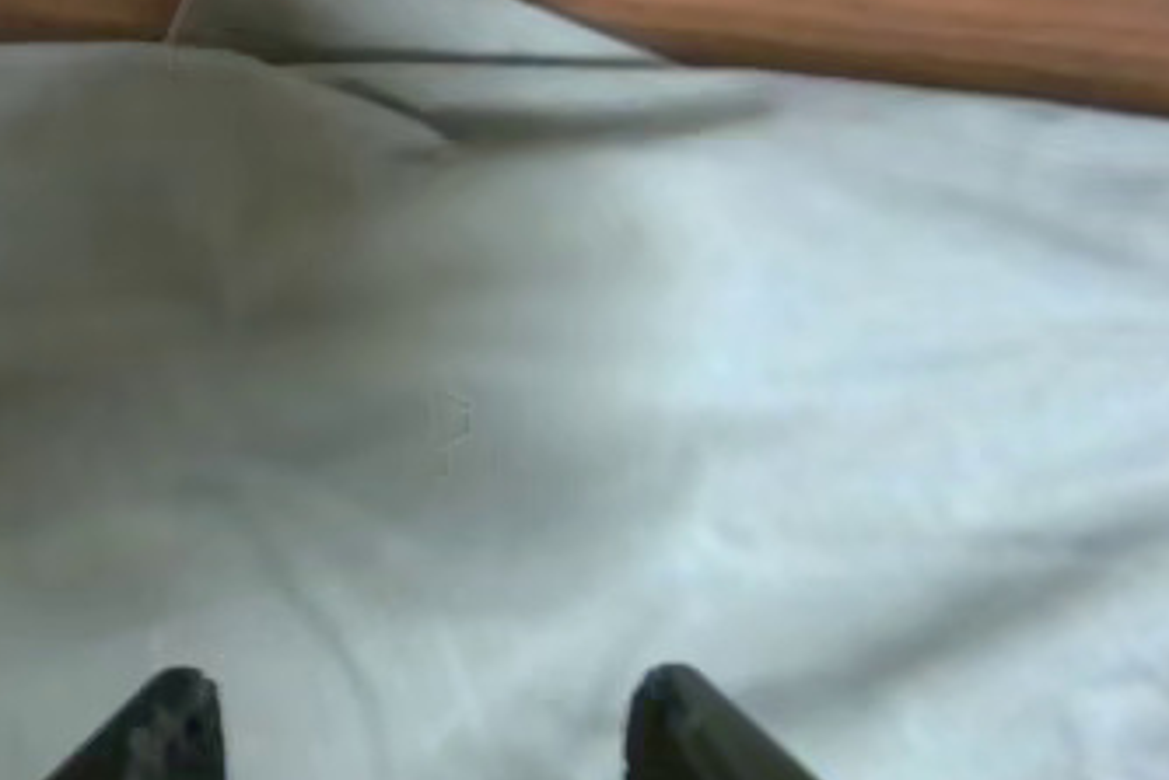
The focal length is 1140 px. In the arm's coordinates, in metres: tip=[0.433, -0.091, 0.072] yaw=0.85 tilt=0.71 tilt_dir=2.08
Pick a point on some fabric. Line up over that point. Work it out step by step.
Fabric: pixel (456, 372)
Going straight down, the gripper lands at: (272, 647)
Error right in the picture ≈ 0.030 m
Error up in the picture ≈ 0.045 m
Picture right, in the arm's axes = (cos(yaw), sin(yaw)) = (cos(0.85), sin(0.85)) = (0.660, 0.751)
Picture up, in the arm's axes = (-sin(yaw), cos(yaw)) = (-0.751, 0.660)
Move = error right · picture right + error up · picture up = 0.030 · (0.660, 0.751) + 0.045 · (-0.751, 0.660) = (-0.014, 0.052) m
New position = tip + move = (0.433, -0.091) + (-0.014, 0.052) = (0.419, -0.039) m
Length of the move = √((-0.014)² + 0.052²) = 0.054 m
Lined up before the move (within 0.02 m)? 0.054 ≥ 0.02, so no
